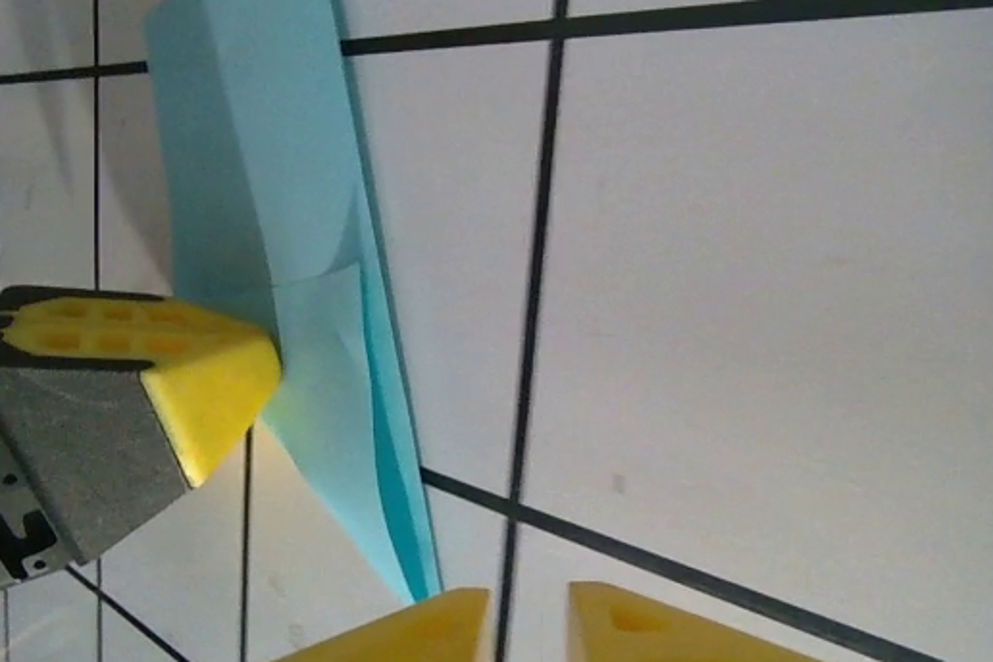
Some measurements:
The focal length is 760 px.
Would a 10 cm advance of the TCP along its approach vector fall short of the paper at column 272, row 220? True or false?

True

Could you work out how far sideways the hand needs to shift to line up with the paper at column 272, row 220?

Left by 6.8 cm

